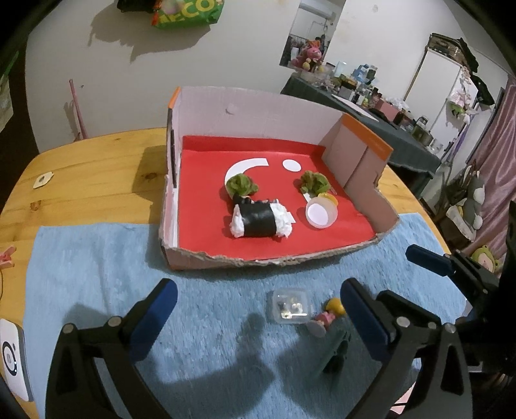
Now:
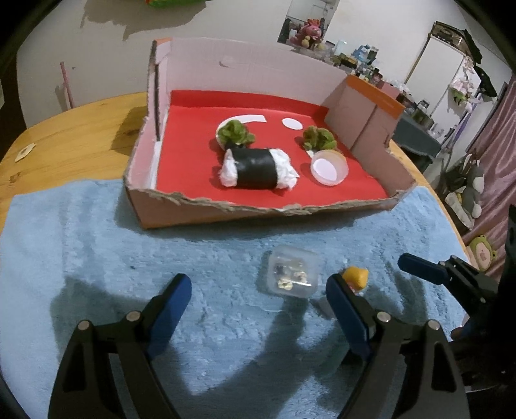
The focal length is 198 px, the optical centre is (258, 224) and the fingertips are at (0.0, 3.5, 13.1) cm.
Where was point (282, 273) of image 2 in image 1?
[283, 308]
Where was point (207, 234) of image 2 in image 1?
[222, 276]
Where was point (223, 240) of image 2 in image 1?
[234, 281]
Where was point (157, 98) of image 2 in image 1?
[173, 153]
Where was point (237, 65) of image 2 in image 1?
[241, 112]
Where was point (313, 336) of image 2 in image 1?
[304, 352]
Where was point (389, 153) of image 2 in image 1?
[377, 192]
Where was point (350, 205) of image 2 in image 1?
[336, 251]
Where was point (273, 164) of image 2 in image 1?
[272, 217]
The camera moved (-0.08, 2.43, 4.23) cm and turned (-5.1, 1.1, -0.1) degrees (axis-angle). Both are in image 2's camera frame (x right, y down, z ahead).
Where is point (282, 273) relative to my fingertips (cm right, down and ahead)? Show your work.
Same point in image 1: (283, 308)
Lens distortion: too large to triangulate
Estimated depth ≈ 13.2 cm
Right of the camera = (x - centre x) × depth / focal length = (282 - 258) × 13.2 / 198 = 1.6 cm
Down from the camera = (y - centre y) × depth / focal length = (273 - 224) × 13.2 / 198 = 3.3 cm
From the fingertips = (right, down, depth) - fingertips = (1.6, 3.3, 13.2) - (0.0, 3.5, 13.1) = (1.6, -0.2, 0.1) cm
Is that point where the fingertips would close? yes
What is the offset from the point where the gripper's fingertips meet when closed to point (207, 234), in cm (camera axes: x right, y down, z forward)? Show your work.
Same point in image 1: (222, 276)
Lens distortion: too large to triangulate
Estimated depth ≈ 13.4 cm
Right of the camera = (x - centre x) × depth / focal length = (207 - 258) × 13.4 / 198 = -3.5 cm
Down from the camera = (y - centre y) × depth / focal length = (234 - 224) × 13.4 / 198 = 0.7 cm
From the fingertips = (right, down, depth) - fingertips = (-3.5, 0.7, 13.4) - (0.0, 3.5, 13.1) = (-3.5, -2.8, 0.3) cm
Is that point where the fingertips would close? no
